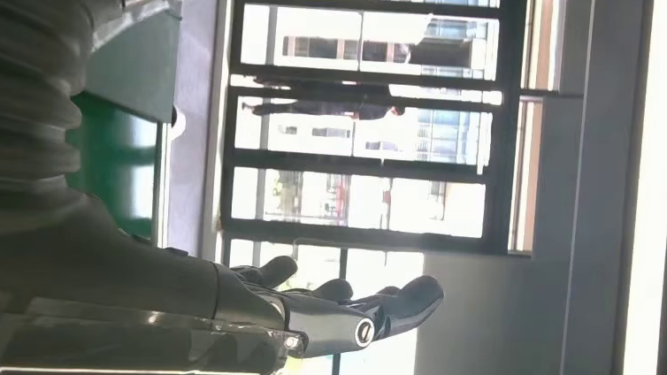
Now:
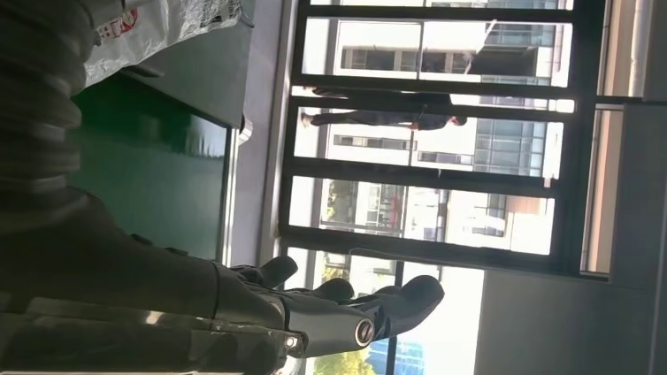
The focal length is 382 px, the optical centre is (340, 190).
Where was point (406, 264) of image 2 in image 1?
[350, 251]
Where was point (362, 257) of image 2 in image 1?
[308, 246]
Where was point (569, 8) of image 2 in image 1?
[496, 5]
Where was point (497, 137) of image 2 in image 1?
[437, 126]
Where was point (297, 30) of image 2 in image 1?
[235, 17]
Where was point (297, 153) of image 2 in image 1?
[238, 144]
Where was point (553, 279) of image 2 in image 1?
[485, 259]
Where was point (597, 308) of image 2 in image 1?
[523, 283]
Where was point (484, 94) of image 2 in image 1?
[422, 85]
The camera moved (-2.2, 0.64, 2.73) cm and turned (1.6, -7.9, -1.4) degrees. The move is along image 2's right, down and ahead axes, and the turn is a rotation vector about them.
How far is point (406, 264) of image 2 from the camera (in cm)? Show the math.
Match in image 1: (350, 251)
Lens distortion: small
With the camera's turn undone = (350, 251) rotated by (-1.6, 7.9, 1.4) degrees = (402, 264)
Shift in x = 402 - 406 = -4 px, too small to triangulate
Estimated depth ~ 276.7 cm
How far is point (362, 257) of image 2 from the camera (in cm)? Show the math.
Match in image 1: (308, 246)
Lens distortion: small
With the camera's turn undone = (308, 246) rotated by (-1.6, 7.9, 1.4) degrees = (359, 257)
Shift in x = 359 - 362 = -3 px, too small to triangulate
Estimated depth ~ 286.9 cm
